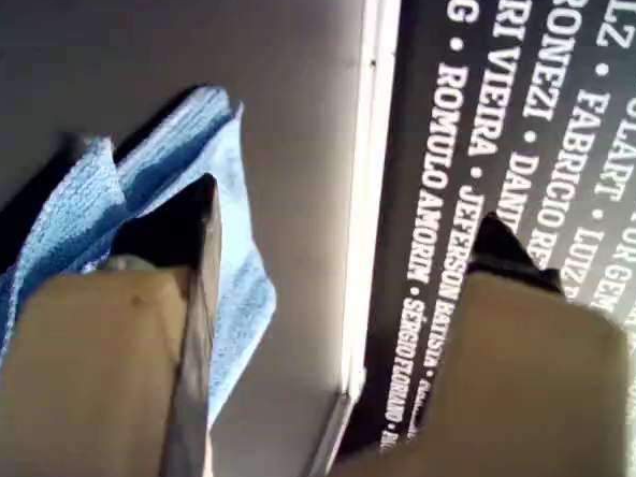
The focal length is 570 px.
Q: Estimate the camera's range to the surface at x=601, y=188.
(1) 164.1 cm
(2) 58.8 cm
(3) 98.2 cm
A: 2
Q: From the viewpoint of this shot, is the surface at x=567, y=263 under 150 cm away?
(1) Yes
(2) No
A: 1
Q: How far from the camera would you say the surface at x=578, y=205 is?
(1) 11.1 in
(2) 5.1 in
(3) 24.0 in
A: 3
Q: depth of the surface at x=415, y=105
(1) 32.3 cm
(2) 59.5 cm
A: 2
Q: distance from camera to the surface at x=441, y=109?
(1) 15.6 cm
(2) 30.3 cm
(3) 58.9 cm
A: 3
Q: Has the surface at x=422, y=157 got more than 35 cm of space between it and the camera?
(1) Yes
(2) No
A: 1
